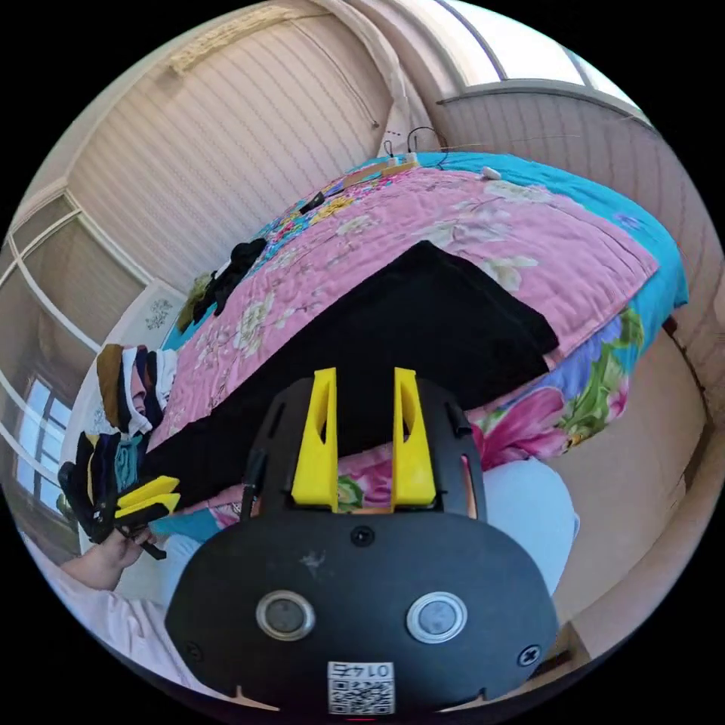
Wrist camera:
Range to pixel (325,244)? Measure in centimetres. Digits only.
54.6
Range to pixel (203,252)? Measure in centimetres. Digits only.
149.4
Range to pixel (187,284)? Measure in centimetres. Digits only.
162.3
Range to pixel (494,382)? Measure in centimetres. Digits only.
18.5
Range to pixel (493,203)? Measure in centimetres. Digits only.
30.9
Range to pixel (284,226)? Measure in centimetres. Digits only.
105.2
